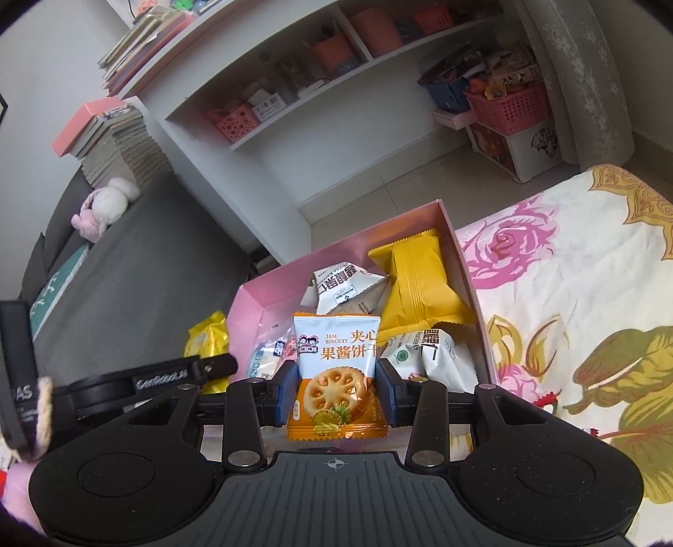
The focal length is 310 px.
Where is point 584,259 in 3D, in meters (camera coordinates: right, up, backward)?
(0.199, 0.026, -0.194)

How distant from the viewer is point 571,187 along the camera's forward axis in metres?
0.243

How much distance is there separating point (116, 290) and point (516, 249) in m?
0.722

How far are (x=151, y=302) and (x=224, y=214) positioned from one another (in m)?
0.521

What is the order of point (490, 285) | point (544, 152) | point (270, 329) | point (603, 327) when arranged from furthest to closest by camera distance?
point (544, 152), point (270, 329), point (490, 285), point (603, 327)

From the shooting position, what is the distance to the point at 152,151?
83.8 centimetres

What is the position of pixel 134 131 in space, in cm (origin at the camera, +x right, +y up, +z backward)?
(-64.4, 51.1, -75.1)

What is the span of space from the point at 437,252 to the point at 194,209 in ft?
3.074

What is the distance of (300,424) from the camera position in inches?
4.81

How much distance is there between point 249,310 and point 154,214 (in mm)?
623

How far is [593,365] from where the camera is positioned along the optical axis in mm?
146

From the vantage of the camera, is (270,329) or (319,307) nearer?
(319,307)

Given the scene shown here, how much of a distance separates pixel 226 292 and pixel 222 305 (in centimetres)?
6.1

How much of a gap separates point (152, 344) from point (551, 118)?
113.0 cm

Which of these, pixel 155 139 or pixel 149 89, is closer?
pixel 149 89

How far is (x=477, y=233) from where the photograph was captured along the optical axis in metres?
0.279

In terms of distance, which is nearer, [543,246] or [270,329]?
[543,246]

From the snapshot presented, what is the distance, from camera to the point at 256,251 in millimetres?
1176

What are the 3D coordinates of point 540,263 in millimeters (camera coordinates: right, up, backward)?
(167, 23, -218)

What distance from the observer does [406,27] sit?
648 millimetres

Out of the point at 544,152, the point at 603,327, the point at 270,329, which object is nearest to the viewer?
the point at 603,327

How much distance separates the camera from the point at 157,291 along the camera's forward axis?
687mm

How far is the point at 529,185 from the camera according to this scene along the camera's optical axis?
0.721 meters
